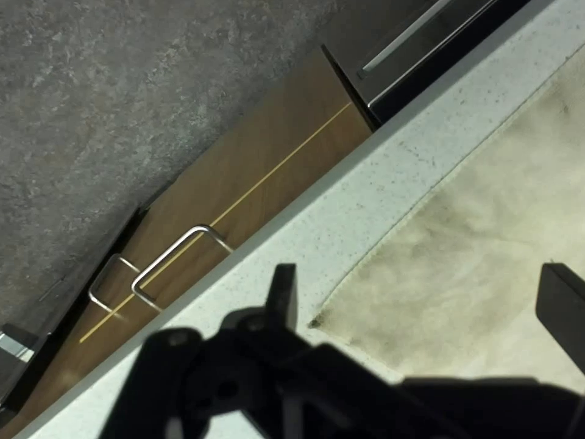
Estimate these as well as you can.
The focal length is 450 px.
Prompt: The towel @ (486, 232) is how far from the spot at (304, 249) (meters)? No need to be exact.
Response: Roughly 0.13 meters.

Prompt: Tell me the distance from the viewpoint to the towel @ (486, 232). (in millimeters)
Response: That's 302 millimeters.

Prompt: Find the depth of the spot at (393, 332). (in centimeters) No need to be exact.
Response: That's 34 centimeters.

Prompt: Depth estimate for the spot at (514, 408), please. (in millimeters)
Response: Roughly 85 millimeters from the viewpoint.

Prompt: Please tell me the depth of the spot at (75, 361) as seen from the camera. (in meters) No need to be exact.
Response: About 0.53 meters.

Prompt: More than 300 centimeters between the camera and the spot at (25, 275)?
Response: No.

